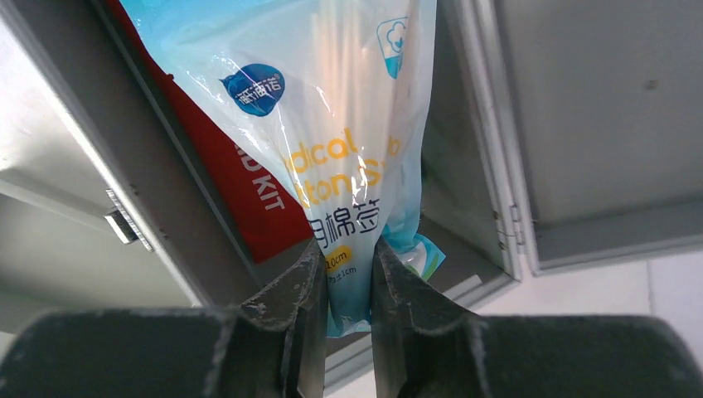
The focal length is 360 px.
Operator: How far off is the open box @ x=130, y=143 from whoever took this picture? Give it in m. Tell me briefly.
Robot: I'd say 0.150 m.
Operator: Identify whichever of the spot at pixel x=667, y=319 and the spot at pixel x=557, y=151 lies farther from the camera. Tell me briefly.
Robot: The spot at pixel x=667, y=319, I'd say.
Operator: If I'm looking through this camera, how far away is the spot at pixel x=409, y=158? Give it in m. Tell me briefly.
Robot: Somewhere near 0.131 m.
Operator: how far away is the spot at pixel x=685, y=265 from the open box @ x=130, y=143
Give it in m. Tell me briefly.
Robot: Roughly 0.545 m.
Operator: How far from the camera would you say the spot at pixel x=567, y=31 is? Give it in m. Tell me briefly.
Robot: Around 0.178 m.
Operator: What's nearer the camera in this picture, the spot at pixel x=634, y=225 or the spot at pixel x=685, y=265? Tell me briefly.
Robot: The spot at pixel x=634, y=225 sits closer.
Operator: If I drew a straight line from the spot at pixel x=409, y=158 to the spot at pixel x=667, y=319, how long would it be? Give it in m. Tell me briefly.
Robot: Roughly 0.542 m.
